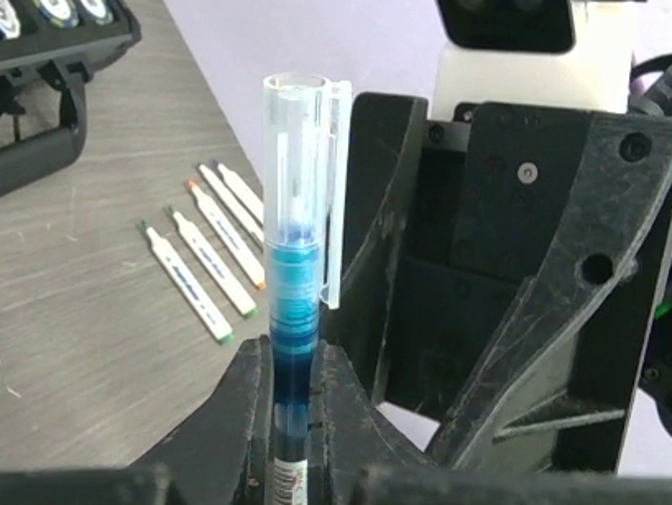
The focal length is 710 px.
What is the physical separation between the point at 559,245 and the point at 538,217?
0.088ft

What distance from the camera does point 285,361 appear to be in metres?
0.13

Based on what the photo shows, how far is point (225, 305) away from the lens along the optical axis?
22.46 inches

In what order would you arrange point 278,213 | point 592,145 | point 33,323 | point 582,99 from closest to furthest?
1. point 278,213
2. point 592,145
3. point 582,99
4. point 33,323

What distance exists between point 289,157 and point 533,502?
3.60 inches

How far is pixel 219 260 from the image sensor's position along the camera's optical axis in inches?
22.94

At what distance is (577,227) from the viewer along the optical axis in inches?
6.98

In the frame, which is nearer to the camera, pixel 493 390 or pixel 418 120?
pixel 493 390

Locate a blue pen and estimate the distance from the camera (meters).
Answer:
(291,313), 0.131 meters

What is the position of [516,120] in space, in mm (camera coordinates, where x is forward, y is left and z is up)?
(202, -50, 36)

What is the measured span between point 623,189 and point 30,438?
0.32m

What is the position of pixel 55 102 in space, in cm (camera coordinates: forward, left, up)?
(51.4, 20.6, 10.9)

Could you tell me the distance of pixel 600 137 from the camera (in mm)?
182

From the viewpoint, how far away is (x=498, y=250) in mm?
210

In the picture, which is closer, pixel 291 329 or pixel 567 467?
pixel 291 329

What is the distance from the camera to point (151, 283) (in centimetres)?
51.0

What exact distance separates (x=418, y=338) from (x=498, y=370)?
0.07 meters

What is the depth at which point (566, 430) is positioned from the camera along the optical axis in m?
0.19
